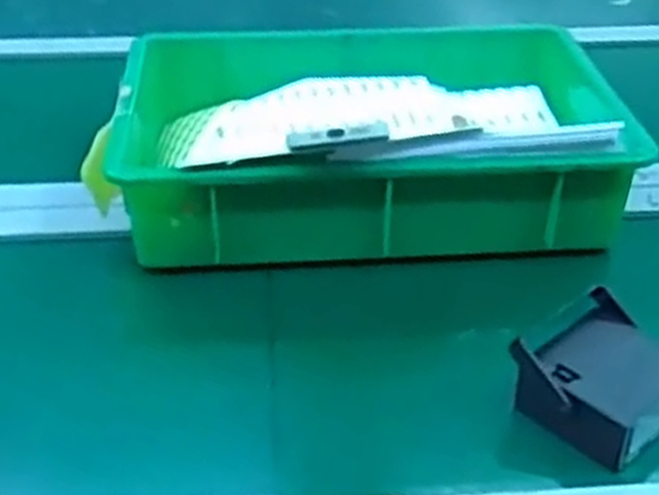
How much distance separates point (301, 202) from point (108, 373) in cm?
24.3

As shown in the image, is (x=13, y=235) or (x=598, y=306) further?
(x=13, y=235)

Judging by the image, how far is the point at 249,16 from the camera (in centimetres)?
121.9

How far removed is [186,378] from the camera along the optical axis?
802 millimetres

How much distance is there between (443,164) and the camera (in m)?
0.708

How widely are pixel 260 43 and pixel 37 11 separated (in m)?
0.422

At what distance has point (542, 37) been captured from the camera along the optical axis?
0.931 metres

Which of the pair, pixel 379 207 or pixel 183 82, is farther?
pixel 183 82

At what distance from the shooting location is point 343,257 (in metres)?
0.744

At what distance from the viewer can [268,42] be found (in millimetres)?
915

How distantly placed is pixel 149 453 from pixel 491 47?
498 mm

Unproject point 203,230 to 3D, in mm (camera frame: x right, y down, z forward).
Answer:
(-94, -13, 723)

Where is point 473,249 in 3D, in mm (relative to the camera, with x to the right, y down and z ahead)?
(114, 2, 760)

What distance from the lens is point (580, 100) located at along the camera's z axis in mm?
871

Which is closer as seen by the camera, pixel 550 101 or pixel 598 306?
pixel 598 306

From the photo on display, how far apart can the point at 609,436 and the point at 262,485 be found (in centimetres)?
31.4

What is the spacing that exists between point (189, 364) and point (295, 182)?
0.195 m

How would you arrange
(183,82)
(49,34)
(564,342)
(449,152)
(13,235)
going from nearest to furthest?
(564,342) → (449,152) → (13,235) → (183,82) → (49,34)

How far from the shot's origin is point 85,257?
2.630 ft

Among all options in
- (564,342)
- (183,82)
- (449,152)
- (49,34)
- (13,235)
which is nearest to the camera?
(564,342)

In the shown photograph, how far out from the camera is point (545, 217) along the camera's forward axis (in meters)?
0.747

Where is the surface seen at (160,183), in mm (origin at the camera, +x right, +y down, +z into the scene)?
(-124, -47, 706)

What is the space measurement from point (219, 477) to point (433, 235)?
264mm
